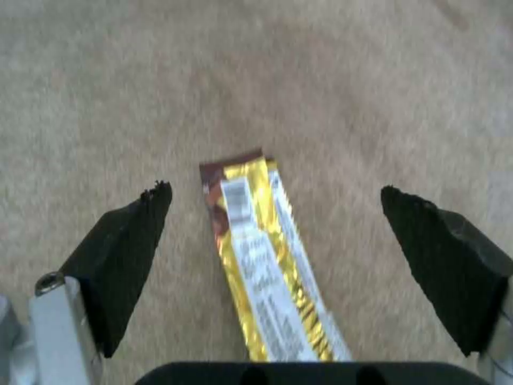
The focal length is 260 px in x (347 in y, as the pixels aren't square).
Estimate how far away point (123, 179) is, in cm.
22.7
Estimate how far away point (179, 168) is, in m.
0.243
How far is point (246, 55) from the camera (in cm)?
33.8
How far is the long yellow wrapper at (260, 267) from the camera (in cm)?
21.9
